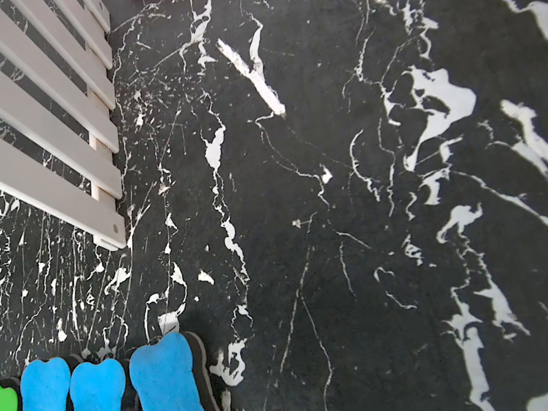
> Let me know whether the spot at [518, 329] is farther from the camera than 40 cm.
no
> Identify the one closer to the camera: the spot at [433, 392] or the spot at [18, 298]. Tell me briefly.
The spot at [433, 392], it seems.
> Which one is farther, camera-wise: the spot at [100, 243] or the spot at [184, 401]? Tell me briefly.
The spot at [100, 243] is farther.
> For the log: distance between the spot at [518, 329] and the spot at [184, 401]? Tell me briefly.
It's about 15.1 cm.
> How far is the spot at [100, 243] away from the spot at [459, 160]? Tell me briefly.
Best guess: 20.2 cm.
